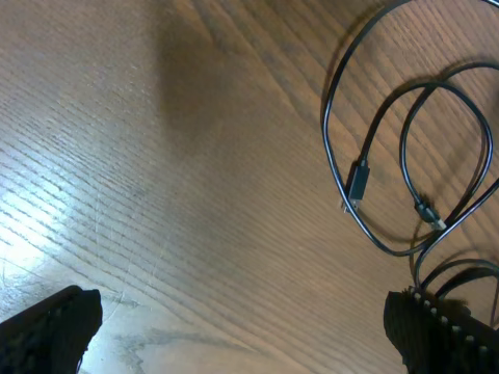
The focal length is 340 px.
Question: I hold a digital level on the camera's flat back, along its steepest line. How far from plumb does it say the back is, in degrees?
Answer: Roughly 67 deg

